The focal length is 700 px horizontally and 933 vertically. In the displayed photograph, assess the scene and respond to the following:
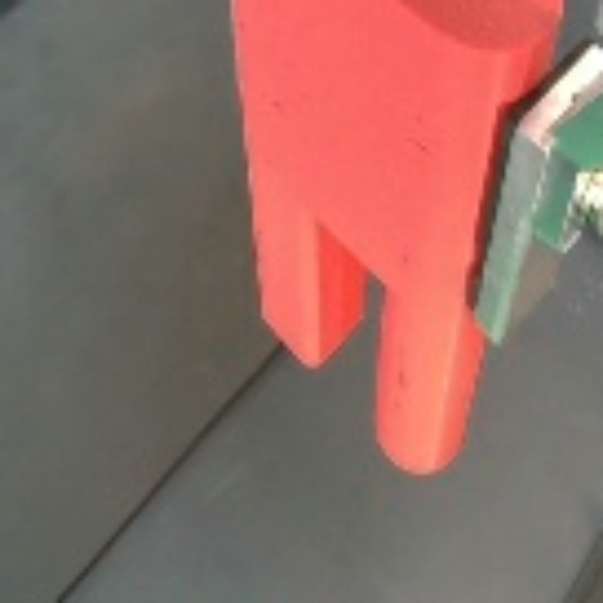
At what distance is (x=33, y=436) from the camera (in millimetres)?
384

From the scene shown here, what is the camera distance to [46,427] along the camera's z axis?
38.8cm

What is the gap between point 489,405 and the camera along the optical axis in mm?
436

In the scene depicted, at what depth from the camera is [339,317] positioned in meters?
0.195

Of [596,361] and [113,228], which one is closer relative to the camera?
[113,228]

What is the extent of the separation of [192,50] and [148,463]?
0.186 m

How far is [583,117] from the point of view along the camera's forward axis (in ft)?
0.321

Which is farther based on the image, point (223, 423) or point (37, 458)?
point (223, 423)

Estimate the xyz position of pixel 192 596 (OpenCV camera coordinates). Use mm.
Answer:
(-62, 126, 399)

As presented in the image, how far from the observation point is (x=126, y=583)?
0.405 m

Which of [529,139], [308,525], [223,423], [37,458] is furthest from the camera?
[223,423]

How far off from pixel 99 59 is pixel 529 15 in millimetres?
328

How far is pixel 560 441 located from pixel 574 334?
0.200ft

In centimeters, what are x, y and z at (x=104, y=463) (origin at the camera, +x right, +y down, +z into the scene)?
(-11.3, 7.0, 40.4)

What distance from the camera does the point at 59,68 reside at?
0.382m

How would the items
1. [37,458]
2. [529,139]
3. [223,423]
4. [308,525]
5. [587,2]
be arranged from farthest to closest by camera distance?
[587,2]
[223,423]
[308,525]
[37,458]
[529,139]

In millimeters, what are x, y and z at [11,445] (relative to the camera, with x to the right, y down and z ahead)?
(-155, 58, 379)

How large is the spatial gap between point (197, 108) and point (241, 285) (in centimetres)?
8.6

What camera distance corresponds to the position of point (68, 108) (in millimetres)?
385

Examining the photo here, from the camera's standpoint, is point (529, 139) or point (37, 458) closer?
point (529, 139)

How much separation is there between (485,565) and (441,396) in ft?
0.847

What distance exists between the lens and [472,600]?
1.264ft

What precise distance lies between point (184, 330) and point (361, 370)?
11.6 cm
